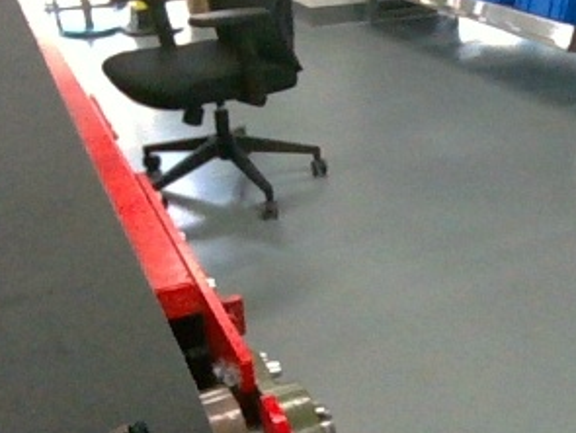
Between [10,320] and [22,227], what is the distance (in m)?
0.149

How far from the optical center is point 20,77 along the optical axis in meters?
1.066

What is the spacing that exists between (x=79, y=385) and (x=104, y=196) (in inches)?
11.00

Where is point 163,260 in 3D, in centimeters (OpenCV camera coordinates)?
(-9.3, 3.5, 61.3)

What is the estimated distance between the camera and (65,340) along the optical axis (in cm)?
52.0

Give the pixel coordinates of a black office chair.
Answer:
(227,12)

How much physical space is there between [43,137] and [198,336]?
1.281 feet

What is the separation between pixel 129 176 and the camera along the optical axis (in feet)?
2.440

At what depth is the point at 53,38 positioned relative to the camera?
1.148 m

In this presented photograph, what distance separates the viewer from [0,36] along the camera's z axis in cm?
125.7

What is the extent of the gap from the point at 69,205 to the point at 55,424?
0.970 feet

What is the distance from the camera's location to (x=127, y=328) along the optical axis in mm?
527

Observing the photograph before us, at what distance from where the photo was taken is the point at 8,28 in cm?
129.6

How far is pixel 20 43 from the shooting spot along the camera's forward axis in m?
1.206

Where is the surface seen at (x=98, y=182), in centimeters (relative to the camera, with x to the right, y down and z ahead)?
(-17.2, -3.0, 75.7)
